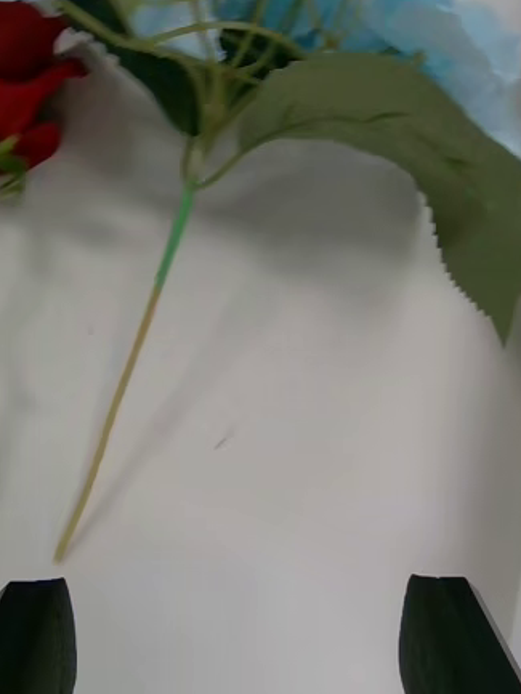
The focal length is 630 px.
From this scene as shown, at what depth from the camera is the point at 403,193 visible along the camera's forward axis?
0.727 feet

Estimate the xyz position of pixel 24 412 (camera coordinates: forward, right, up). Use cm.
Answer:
(27.1, -10.2, -2.8)

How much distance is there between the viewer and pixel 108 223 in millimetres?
257

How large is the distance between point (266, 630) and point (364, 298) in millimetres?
126

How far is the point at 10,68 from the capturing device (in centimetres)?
21.8

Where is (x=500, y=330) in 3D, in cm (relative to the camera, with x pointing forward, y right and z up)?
(21.1, 7.8, 0.6)

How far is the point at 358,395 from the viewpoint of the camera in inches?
8.99

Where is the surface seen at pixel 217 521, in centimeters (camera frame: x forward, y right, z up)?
(24.5, -1.7, -6.6)

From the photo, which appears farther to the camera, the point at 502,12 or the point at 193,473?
the point at 193,473

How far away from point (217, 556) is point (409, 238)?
0.453 ft

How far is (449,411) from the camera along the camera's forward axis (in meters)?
0.219

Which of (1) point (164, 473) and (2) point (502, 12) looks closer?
(2) point (502, 12)

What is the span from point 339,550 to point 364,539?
0.034 feet

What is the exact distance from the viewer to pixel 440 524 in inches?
8.71

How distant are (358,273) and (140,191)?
3.76 inches

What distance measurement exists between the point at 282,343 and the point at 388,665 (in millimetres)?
115

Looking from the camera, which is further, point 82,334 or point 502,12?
point 82,334

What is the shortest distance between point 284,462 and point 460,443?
62mm

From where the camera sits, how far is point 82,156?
260 millimetres

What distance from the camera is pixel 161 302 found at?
0.251 meters

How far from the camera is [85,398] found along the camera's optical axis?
0.262 m
